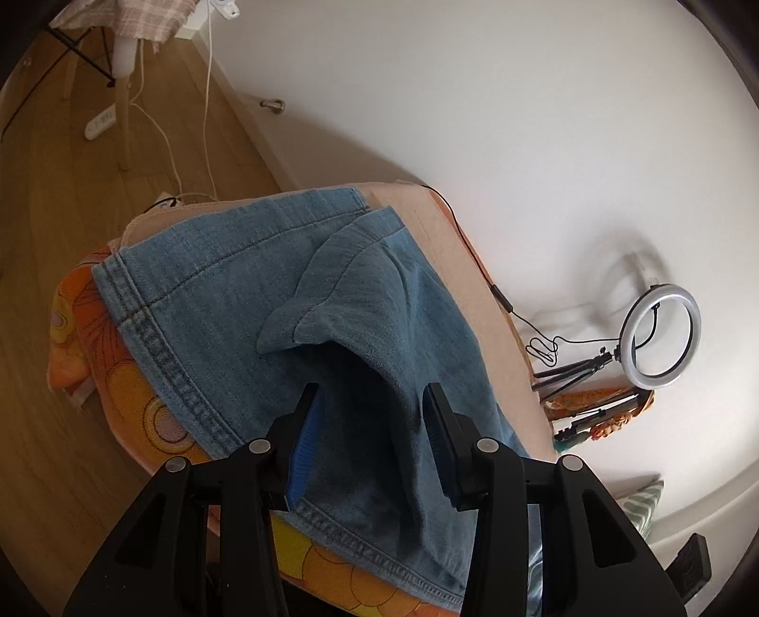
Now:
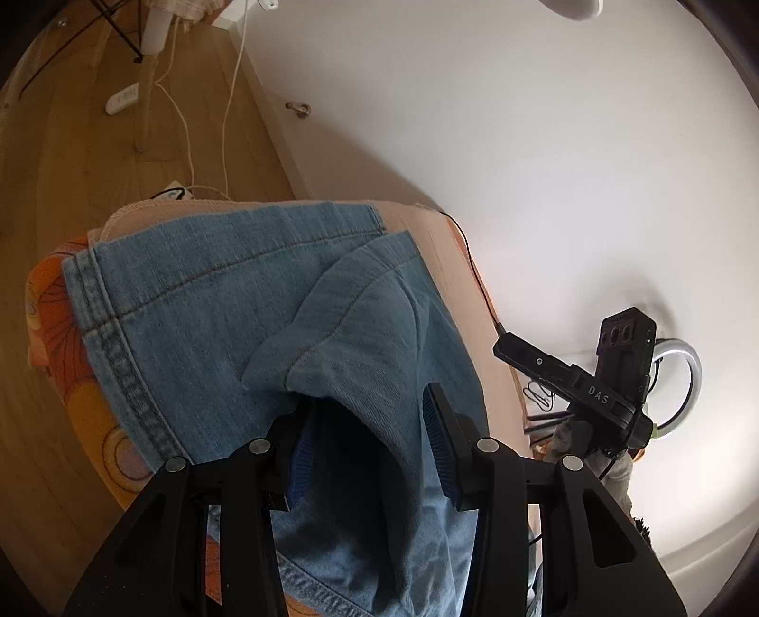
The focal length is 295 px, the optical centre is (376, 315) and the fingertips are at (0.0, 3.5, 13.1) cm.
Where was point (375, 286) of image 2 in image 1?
[362, 255]
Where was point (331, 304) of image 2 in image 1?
[326, 275]
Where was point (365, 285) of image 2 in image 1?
[353, 256]
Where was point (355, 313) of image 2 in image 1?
[346, 278]
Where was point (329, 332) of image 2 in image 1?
[326, 296]
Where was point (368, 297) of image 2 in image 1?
[356, 265]
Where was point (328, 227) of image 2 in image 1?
[316, 212]
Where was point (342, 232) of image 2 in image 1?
[329, 215]
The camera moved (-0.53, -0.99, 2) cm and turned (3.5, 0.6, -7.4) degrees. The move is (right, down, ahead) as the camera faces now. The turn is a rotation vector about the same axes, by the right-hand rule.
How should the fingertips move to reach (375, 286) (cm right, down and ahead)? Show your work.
In image 1: (362, 255)
Lens distortion: too large to triangulate
Depth ≈ 14.5 cm
Right of the camera = (x − centre x) × depth / focal length = (375 − 376) × 14.5 / 295 = 0.0 cm
Down from the camera = (y − centre y) × depth / focal length = (286 − 315) × 14.5 / 295 = -1.4 cm
Offset = (right, down, depth) − fingertips = (0.0, -1.4, 14.5) − (0.0, 3.5, 13.1) = (0.0, -4.9, 1.4) cm
Between the fingers? no
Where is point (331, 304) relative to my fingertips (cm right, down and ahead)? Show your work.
In image 1: (326, 275)
Lens distortion: small
Corrected for the turn = (326, 275) rotated by (-3.5, -0.6, 7.4) degrees = (328, 287)
Shift in y = 287 − 304 = -17 px
Pixels from centre = 287 − 315 = -28 px
Depth = (focal length × move down − pixels from centre × move ahead) / shift = (295 × (-0.99) − (-28) × 2) / (-17) = (-292.05 − (-56)) / (-17) = -236.05 / (-17) = 13.9 cm
Right of the camera = (x − centre x) × depth / focal length = (331 − 376) × 13.9 / 295 = -2.1 cm
Down from the camera = (y − centre y) × depth / focal length = (304 − 315) × 13.9 / 295 = -0.5 cm
Offset = (right, down, depth) − fingertips = (-2.1, -0.5, 13.9) − (0.0, 3.5, 13.1) = (-2.1, -4.0, 0.8) cm
Between the fingers? no
